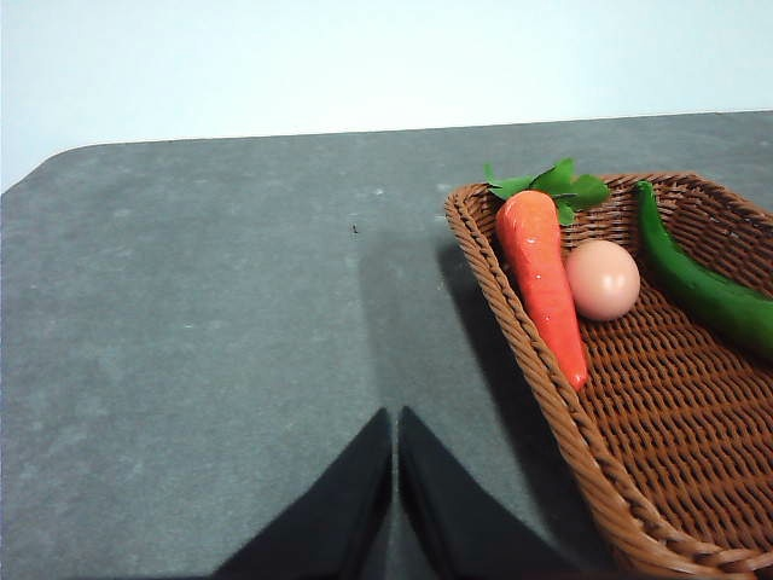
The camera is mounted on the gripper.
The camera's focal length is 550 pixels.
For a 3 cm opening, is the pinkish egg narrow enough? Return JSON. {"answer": false}
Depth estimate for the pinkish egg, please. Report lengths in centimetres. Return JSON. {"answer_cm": 32.0}
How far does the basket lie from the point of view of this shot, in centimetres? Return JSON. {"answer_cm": 26.0}
